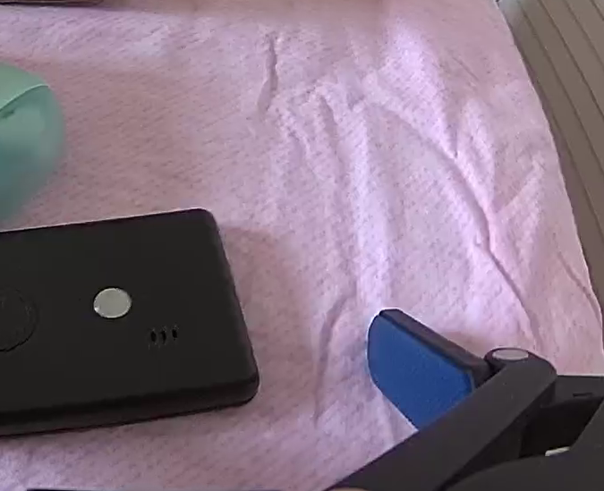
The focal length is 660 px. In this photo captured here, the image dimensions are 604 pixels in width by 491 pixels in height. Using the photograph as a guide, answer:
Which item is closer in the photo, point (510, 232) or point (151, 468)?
point (151, 468)

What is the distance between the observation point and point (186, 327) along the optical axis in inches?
5.67

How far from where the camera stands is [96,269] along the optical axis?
0.482 ft

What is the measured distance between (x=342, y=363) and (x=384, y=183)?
57mm

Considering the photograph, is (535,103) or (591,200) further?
(591,200)

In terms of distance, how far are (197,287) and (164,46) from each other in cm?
9.3

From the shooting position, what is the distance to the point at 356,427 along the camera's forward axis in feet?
0.48

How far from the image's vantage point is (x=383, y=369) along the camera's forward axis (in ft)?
0.47

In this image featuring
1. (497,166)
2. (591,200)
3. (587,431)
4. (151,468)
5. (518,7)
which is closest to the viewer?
(587,431)

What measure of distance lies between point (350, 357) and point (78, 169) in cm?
8.8

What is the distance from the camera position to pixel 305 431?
0.14 meters

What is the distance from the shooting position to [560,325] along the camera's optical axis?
167mm

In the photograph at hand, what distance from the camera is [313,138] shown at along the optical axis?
0.20 metres

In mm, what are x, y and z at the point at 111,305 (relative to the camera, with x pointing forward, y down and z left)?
(143, 14, 41)

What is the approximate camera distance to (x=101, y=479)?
12.9 cm

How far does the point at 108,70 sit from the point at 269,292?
0.294 ft

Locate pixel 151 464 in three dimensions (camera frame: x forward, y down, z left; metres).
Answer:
(0.134, 0.047, 0.030)

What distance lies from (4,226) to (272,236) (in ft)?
0.23

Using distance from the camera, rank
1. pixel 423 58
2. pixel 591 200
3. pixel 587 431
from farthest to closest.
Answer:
pixel 591 200
pixel 423 58
pixel 587 431

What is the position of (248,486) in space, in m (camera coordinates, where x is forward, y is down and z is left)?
(0.135, 0.051, 0.009)

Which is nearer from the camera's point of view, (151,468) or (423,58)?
(151,468)

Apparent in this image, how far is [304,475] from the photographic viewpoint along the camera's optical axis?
0.14 metres

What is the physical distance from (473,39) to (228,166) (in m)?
0.11
